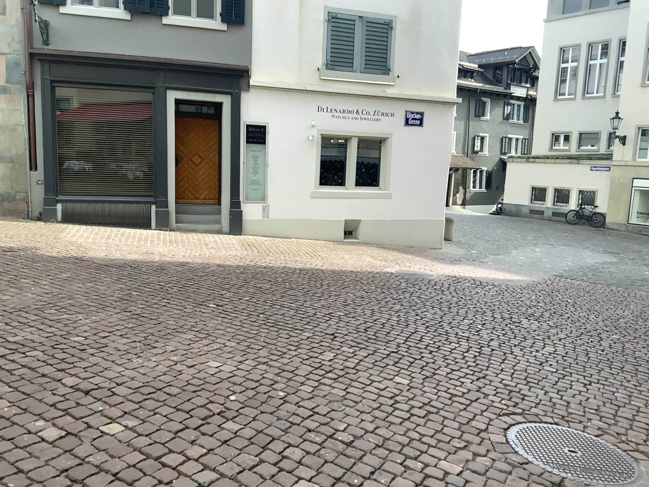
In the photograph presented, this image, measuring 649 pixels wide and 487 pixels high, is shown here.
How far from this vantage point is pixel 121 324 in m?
4.38

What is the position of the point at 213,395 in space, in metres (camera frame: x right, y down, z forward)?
(-0.63, 0.91, 3.23)

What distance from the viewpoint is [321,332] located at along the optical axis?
4.93m

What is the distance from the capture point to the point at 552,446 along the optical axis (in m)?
3.20

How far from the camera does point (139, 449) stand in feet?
8.36

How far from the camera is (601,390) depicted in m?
4.21

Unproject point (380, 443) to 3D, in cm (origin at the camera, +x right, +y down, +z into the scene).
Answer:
(33, 108, 292)

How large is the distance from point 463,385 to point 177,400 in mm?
2081

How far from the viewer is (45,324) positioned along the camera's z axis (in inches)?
164

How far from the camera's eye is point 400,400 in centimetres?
355

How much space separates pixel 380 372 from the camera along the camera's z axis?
4035 millimetres

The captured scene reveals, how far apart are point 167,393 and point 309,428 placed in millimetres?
874

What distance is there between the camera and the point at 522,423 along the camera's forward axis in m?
3.45

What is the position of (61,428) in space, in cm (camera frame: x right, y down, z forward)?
(-126, 90, 263)

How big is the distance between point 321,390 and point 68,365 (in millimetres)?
1616
